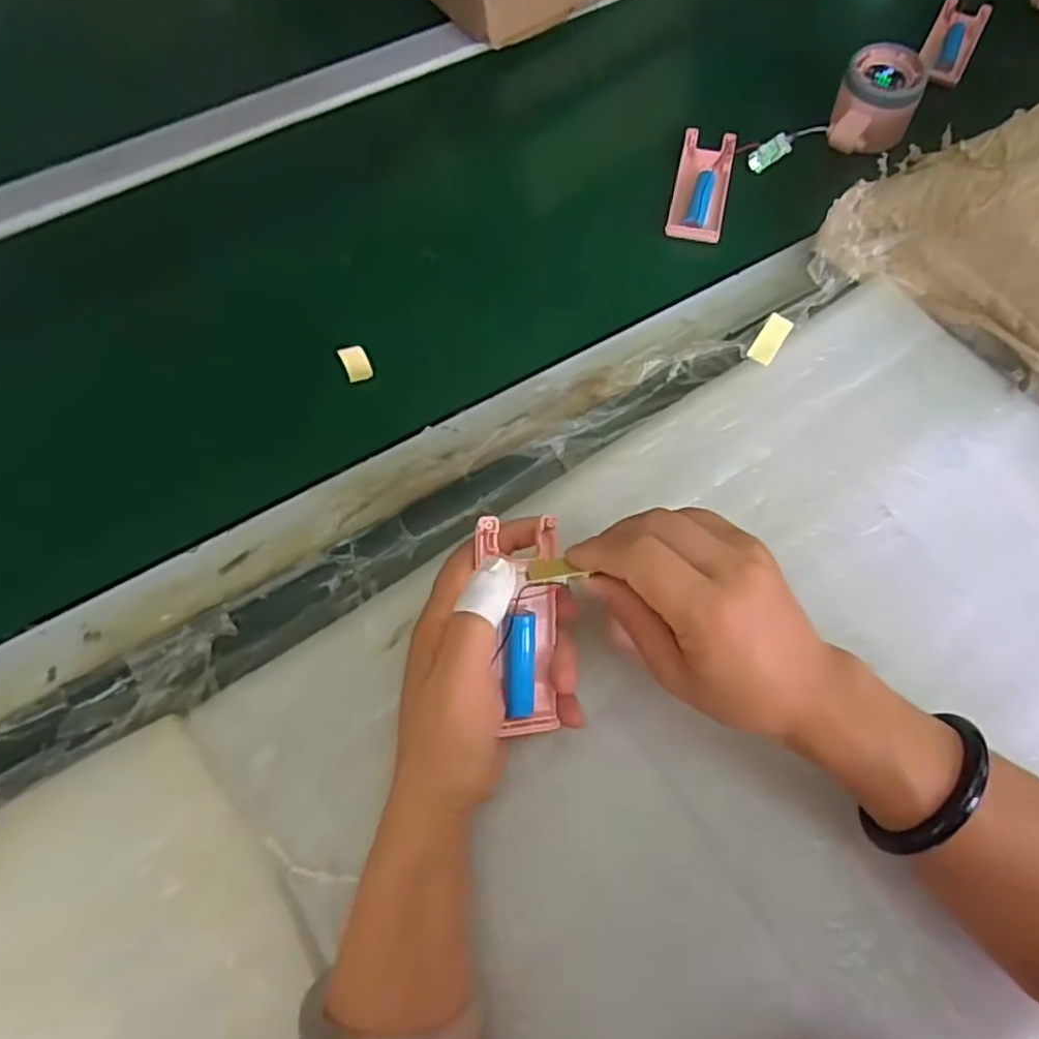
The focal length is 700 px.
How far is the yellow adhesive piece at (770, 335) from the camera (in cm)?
45.6
